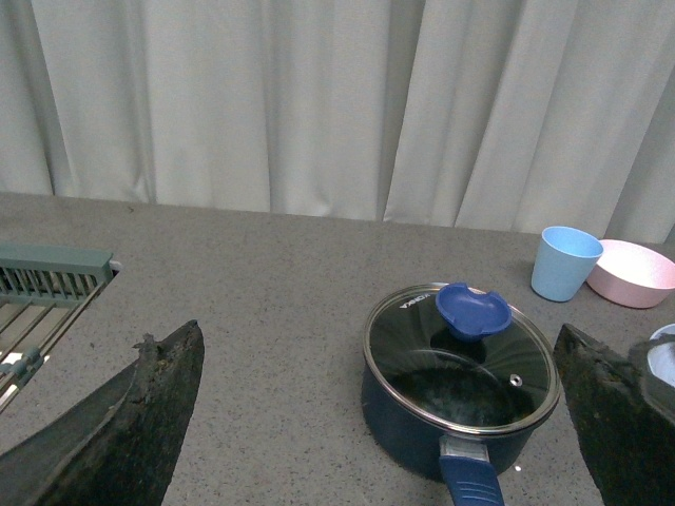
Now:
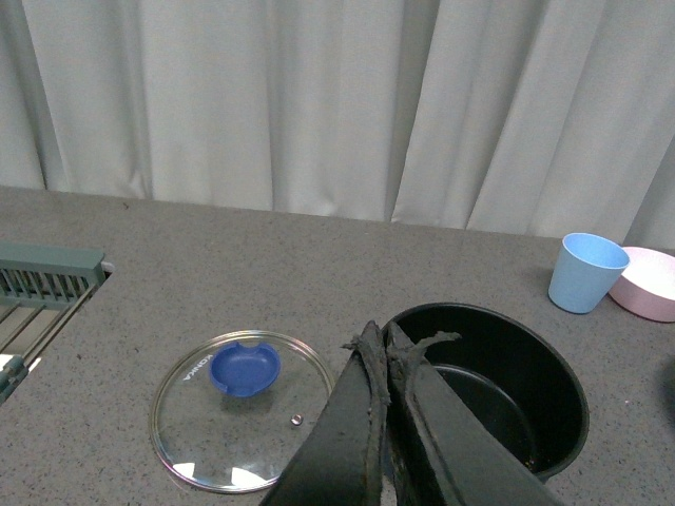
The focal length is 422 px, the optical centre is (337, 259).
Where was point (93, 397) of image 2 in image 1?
[106, 381]
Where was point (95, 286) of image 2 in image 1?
[103, 283]
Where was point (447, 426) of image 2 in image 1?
on the gripper
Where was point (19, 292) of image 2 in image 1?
[31, 291]
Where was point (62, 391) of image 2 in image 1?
[78, 376]
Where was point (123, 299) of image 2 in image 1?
[131, 294]
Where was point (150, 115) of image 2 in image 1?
[153, 123]
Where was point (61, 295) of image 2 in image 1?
[71, 294]
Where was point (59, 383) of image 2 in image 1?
[75, 369]
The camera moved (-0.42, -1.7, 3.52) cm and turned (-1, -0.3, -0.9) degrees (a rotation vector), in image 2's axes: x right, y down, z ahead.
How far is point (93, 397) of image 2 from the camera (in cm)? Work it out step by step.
In image 1: (106, 381)
Lens distortion: small
With the camera's turn undone = (106, 381) rotated by (1, 0.3, 0.9) degrees = (108, 369)
Disparity in y = 369 - 397 = -28 px
Pixels from centre = 369 - 259 = 110 px
Depth = (focal length * move down - pixels from centre * move ahead) / disparity = (422 * (-1.7) - 110 * 3.52) / (-28) = (-717.4 - 387.2) / (-28) = -1104.6 / (-28) = 39.4 cm
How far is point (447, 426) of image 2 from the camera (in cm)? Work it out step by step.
In image 1: it moves with the camera, so can't triangulate
Estimated depth: about 6.7 cm
